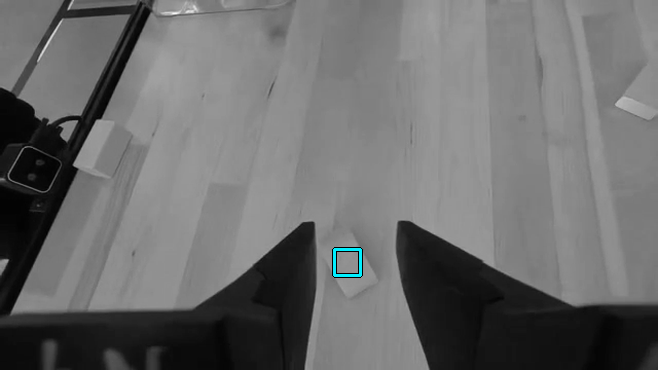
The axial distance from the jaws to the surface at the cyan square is 6 in.
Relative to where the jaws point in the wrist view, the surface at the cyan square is 4 in down.
